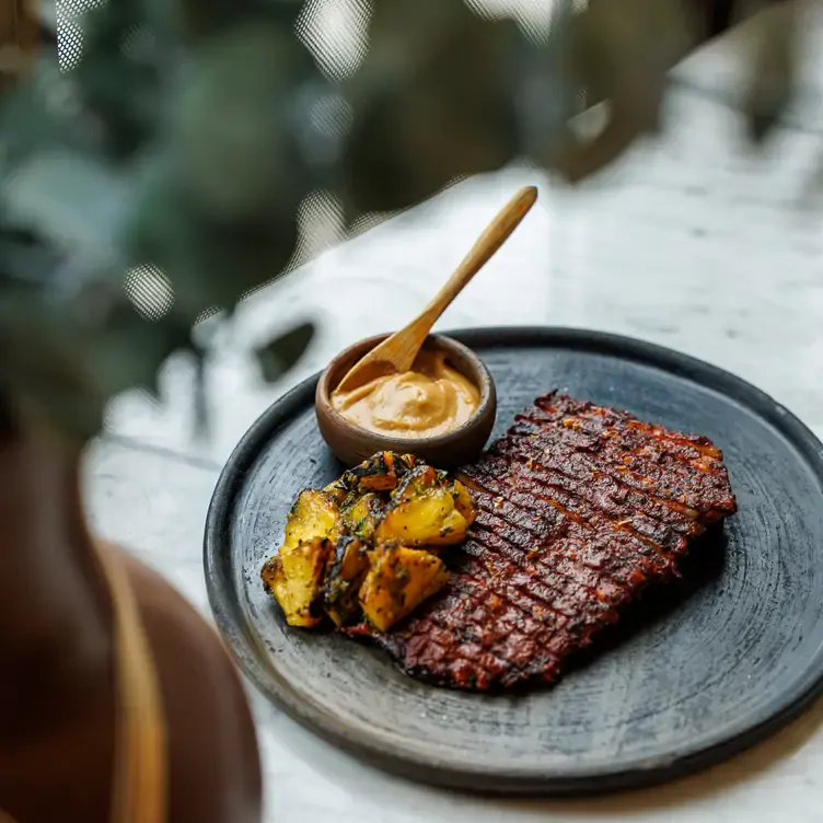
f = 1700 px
> Camera distance of the wooden spoon?
Somewhere near 29.9 inches.
> What is the depth value of the roasted potato chunk near [426, 511]?
26.7 inches from the camera.
> Distance of point [558, 241] from the lens?
Close to 37.9 inches.
> Find the depth of the charred steak.
The camera is 27.2 inches from the charred steak.
> So how far away from us is the wooden bowl near [428, 447] in this picture?
It's roughly 28.0 inches from the lens.
> Let me know the depth of point [355, 425].
The camera is 28.5 inches from point [355, 425].
